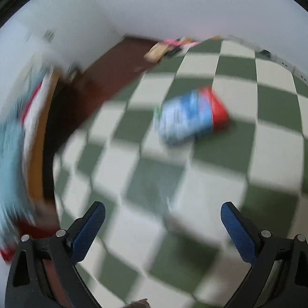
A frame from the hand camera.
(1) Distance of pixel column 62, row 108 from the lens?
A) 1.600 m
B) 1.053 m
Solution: A) 1.600 m
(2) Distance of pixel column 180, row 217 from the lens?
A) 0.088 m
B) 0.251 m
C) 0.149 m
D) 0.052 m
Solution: C) 0.149 m
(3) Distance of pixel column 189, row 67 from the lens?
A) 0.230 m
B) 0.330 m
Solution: A) 0.230 m
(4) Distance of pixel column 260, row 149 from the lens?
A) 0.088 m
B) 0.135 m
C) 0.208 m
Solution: B) 0.135 m
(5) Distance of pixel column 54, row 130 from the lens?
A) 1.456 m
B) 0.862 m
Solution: A) 1.456 m
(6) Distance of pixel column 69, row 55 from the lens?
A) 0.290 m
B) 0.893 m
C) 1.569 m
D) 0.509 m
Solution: C) 1.569 m
